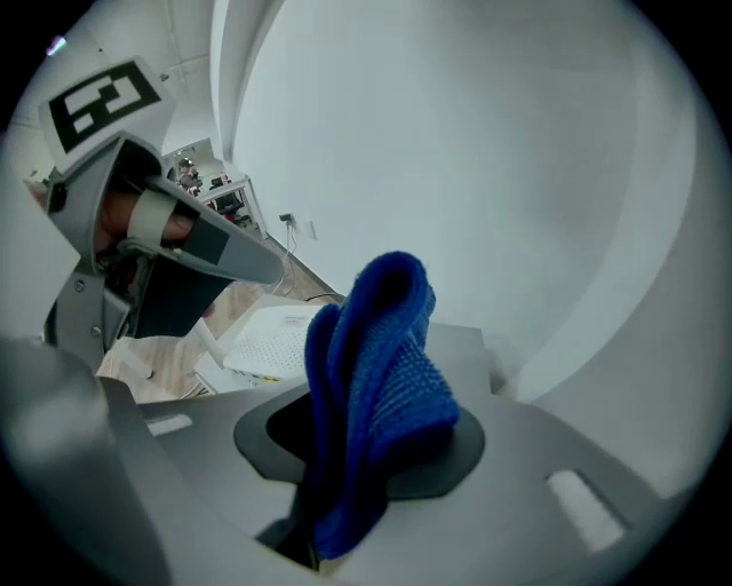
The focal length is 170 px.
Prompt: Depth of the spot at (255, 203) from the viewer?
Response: 1562 millimetres or so.

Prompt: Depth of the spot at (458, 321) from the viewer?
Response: 319 millimetres or so.

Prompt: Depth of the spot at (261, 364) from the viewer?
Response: 176 millimetres or so.

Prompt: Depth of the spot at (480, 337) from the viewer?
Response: 228 millimetres or so.

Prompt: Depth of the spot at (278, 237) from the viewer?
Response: 1325 millimetres or so.

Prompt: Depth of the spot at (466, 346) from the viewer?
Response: 219 millimetres or so.

